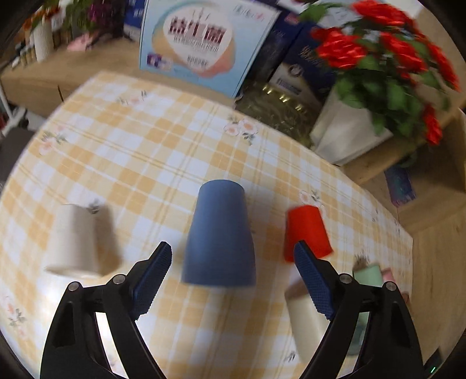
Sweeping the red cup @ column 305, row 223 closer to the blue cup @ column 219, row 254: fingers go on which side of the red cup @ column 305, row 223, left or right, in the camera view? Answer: right
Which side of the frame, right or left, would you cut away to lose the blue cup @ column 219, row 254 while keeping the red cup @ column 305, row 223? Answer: left
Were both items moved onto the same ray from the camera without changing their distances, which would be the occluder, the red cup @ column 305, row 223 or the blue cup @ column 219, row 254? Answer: the blue cup
